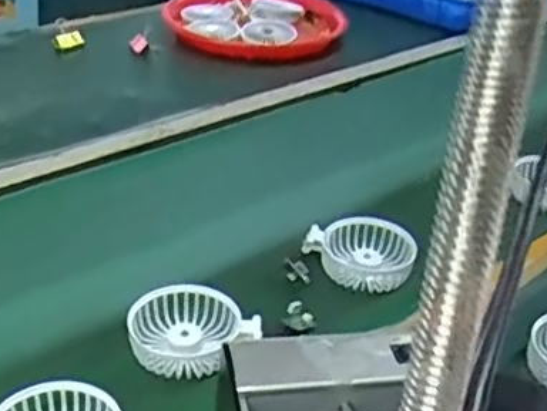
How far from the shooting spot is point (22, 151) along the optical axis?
866 millimetres

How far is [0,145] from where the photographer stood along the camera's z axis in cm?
87.0

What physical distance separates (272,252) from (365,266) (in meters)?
0.085

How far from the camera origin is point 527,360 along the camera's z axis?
2.077 feet

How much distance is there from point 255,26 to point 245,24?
0.015m

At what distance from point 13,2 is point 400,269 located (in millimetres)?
1990

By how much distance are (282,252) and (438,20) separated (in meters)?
0.619

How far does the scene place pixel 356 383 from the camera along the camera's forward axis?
412 millimetres

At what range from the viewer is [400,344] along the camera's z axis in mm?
437

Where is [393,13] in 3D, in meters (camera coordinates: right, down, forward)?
(0.189, -0.301, 1.257)

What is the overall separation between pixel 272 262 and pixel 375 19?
2.261 feet

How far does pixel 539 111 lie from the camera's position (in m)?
1.307

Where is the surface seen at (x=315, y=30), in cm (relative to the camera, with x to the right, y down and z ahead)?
(6.2, -25.7, 117.8)

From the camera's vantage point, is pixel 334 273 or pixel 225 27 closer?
pixel 334 273

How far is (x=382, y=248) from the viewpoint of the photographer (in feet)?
2.493

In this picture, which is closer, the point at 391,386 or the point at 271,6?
the point at 391,386

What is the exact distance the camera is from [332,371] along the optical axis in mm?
423

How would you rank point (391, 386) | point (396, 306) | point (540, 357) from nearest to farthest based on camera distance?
point (391, 386)
point (540, 357)
point (396, 306)

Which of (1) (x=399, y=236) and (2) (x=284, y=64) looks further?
(2) (x=284, y=64)

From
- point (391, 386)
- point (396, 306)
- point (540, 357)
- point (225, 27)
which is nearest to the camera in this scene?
point (391, 386)

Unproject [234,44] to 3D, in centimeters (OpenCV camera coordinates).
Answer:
(-5.6, -22.9, 114.7)

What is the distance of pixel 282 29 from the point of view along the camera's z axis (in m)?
1.163

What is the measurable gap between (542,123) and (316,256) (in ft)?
2.324
